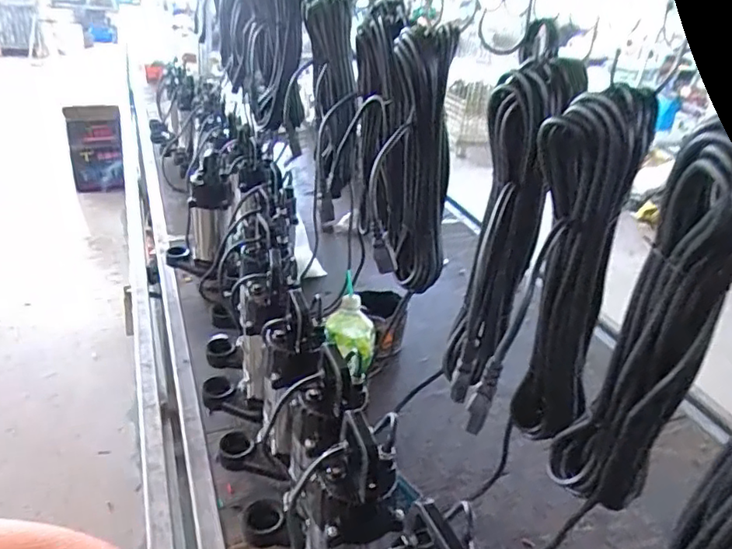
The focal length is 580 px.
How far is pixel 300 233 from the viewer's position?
1.54m

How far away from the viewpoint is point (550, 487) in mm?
952

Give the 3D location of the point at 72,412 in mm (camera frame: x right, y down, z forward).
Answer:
(-1009, 474, 1993)

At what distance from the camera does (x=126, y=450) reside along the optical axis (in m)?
1.95

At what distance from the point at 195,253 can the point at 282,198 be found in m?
0.36

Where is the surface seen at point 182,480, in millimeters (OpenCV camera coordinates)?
(-550, 615, 1735)

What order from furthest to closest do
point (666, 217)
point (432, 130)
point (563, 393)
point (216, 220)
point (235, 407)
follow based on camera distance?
point (216, 220), point (235, 407), point (432, 130), point (563, 393), point (666, 217)

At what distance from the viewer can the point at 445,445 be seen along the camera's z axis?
1.02 metres

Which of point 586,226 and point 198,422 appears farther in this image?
point 198,422

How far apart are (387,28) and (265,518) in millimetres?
691

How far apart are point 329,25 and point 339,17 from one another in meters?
0.03

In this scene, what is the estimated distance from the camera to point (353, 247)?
1380mm

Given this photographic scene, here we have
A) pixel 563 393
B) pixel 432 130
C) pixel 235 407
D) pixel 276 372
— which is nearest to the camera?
pixel 563 393

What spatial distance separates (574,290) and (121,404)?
189.2 centimetres

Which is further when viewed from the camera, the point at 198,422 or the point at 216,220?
the point at 216,220

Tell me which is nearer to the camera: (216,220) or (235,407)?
(235,407)

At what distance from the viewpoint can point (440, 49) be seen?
65.2cm

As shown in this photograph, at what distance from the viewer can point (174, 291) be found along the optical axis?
4.624 ft

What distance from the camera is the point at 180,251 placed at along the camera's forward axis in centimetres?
138.0

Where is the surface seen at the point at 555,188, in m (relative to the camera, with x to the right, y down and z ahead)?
(0.151, -0.069, 0.462)

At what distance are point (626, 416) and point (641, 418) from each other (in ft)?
0.04

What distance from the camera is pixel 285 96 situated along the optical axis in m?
1.34

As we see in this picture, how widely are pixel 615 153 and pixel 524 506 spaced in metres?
0.70
